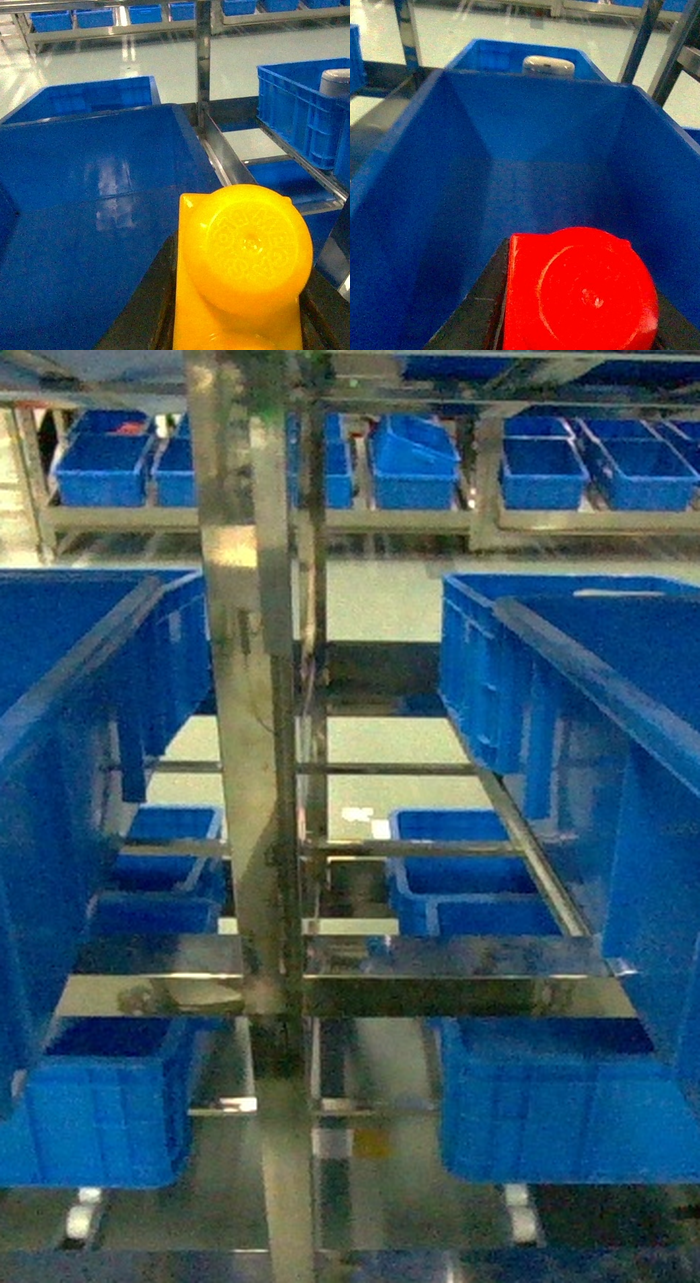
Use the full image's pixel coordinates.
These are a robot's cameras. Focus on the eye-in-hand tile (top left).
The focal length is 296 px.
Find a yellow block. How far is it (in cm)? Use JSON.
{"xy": [245, 262], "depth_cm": 6.4}
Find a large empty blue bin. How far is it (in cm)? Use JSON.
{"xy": [66, 219], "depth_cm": 52.7}
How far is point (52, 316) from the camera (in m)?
0.386
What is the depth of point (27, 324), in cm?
37.8
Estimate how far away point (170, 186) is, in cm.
58.3
